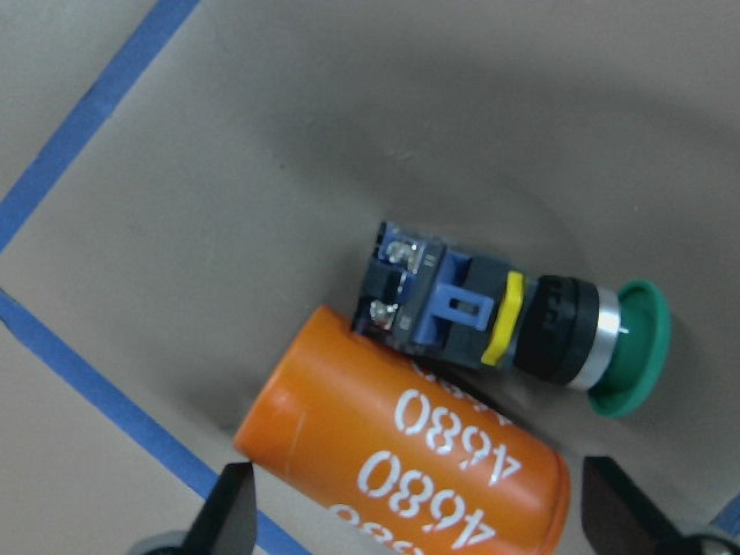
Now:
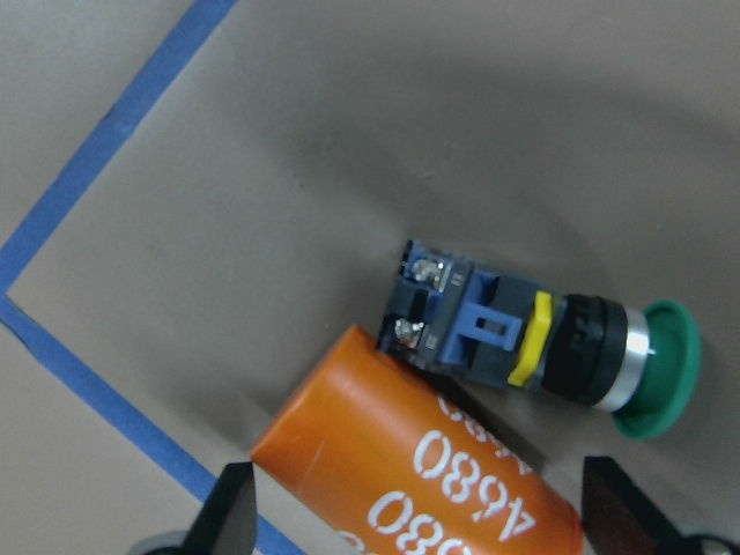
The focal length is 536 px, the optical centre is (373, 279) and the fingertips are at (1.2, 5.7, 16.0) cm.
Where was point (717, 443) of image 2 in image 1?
[689, 423]
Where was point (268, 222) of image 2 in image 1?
[249, 202]
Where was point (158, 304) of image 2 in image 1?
[139, 284]
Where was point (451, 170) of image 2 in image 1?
[431, 151]
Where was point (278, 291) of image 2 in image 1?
[258, 272]
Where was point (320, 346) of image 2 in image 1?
[298, 326]
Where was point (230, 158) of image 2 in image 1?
[210, 138]
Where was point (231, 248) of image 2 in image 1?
[212, 228]
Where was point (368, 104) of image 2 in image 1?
[348, 85]
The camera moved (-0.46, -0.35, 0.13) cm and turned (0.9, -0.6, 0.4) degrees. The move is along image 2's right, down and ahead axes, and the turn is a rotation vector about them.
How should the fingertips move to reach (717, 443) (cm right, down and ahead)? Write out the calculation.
In image 1: (689, 423)
Lens distortion: small
Corrected for the turn = (689, 423) rotated by (-0.9, 0.6, -0.4) degrees = (699, 431)
Parallax in x = 699 − 717 = -18 px
Pixels from centre = 699 − 373 = 326 px
Depth = (focal length × move right − pixels from centre × move ahead) ÷ parallax = (536 × (-0.46) − 326 × 0.13) ÷ (-18) = (-246.56 − 42.38) ÷ (-18) = -288.94 ÷ (-18) = 16.1 cm
Right of the camera = (x − centre x) × depth ÷ focal length = (717 − 373) × 16.1 ÷ 536 = 10.3 cm
Down from the camera = (y − centre y) × depth ÷ focal length = (443 − 279) × 16.1 ÷ 536 = 4.9 cm
From the fingertips = (right, down, depth) − fingertips = (10.3, 4.9, 16.1) − (1.2, 5.7, 16.0) = (9.1, -0.8, 0.1) cm
Between the fingers? no
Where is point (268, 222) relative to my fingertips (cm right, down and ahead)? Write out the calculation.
In image 1: (249, 202)
Lens distortion: small
Corrected for the turn = (249, 202) rotated by (-0.9, 0.6, -0.4) degrees = (255, 212)
Parallax in x = 255 − 268 = -13 px
Pixels from centre = 255 − 373 = -118 px
Depth = (focal length × move right − pixels from centre × move ahead) ÷ parallax = (536 × (-0.46) − (-118) × 0.13) ÷ (-13) = (-246.56 − (-15.34)) ÷ (-13) = -231.22 ÷ (-13) = 17.8 cm
Right of the camera = (x − centre x) × depth ÷ focal length = (268 − 373) × 17.8 ÷ 536 = -3.5 cm
Down from the camera = (y − centre y) × depth ÷ focal length = (222 − 279) × 17.8 ÷ 536 = -1.9 cm
From the fingertips = (right, down, depth) − fingertips = (-3.5, -1.9, 17.8) − (1.2, 5.7, 16.0) = (-4.7, -7.6, 1.8) cm
Between the fingers? no
